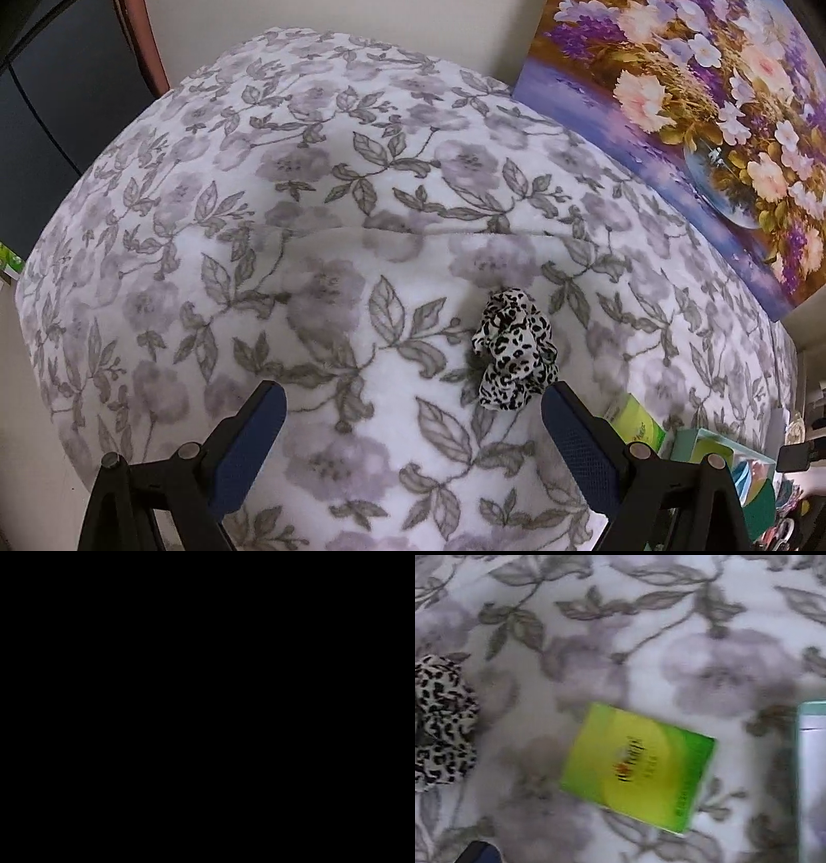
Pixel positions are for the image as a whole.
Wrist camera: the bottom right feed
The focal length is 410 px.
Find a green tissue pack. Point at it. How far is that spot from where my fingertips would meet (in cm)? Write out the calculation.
Where the fingertips would meet: pixel (671, 837), depth ≈ 12.9 cm
Green tissue pack: pixel (638, 766), depth ≈ 18.5 cm
Ahead = object depth − fingertip depth = 18.5 − 12.9 = 5.6 cm
Right of the fingertips ≈ -1.4 cm
Down from the fingertips ≈ -1.8 cm
Straight-line distance = √(ahead² + right² + down²) = √(5.6² + (-1.4)² + (-1.8)²) = 6.0 cm
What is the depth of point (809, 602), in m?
0.238
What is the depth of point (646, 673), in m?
0.230
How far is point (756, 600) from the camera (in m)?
0.241
